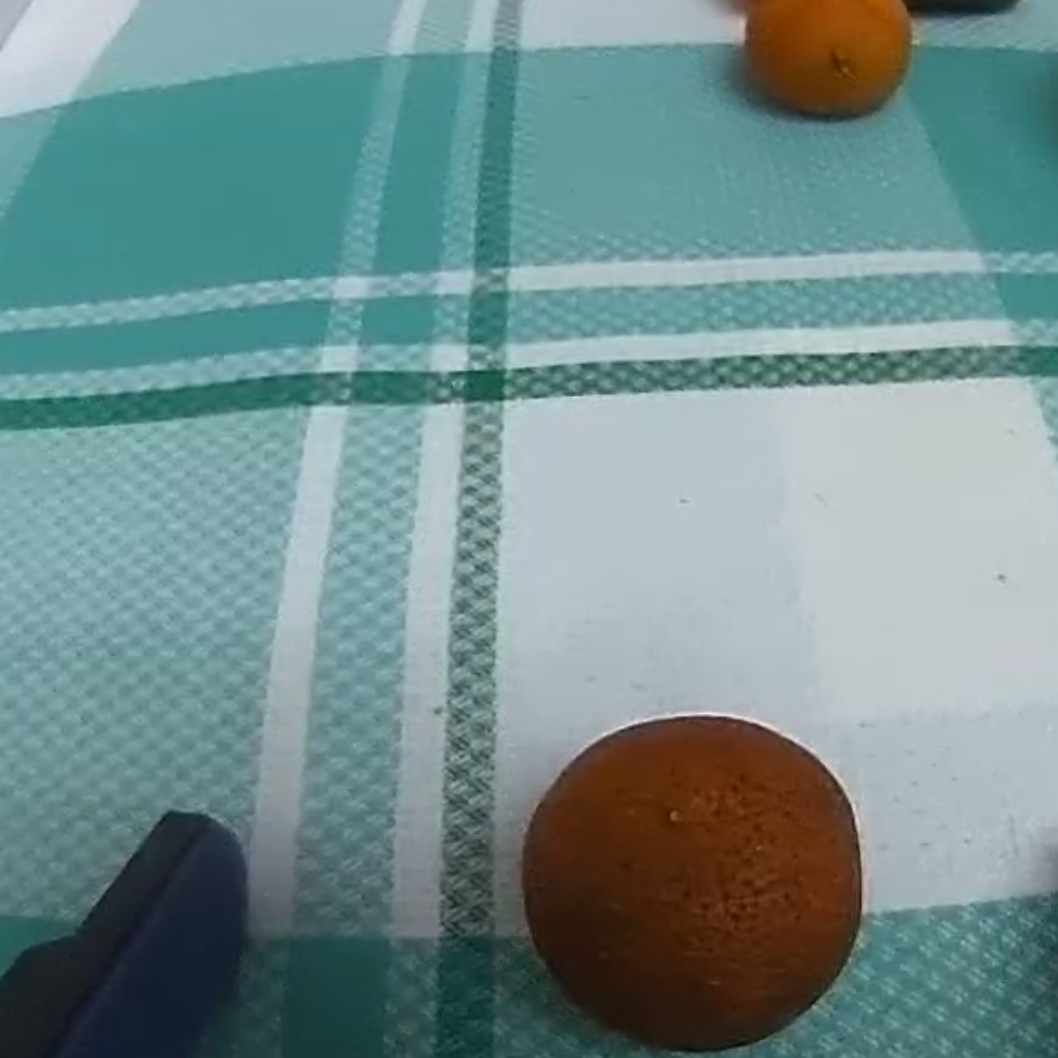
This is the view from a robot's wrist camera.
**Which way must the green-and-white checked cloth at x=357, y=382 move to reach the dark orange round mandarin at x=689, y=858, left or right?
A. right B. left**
A

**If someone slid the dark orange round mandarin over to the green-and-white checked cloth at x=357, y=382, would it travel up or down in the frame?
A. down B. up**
B

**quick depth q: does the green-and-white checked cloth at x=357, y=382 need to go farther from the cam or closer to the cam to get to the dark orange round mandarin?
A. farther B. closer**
B

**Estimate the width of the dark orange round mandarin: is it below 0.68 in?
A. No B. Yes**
A

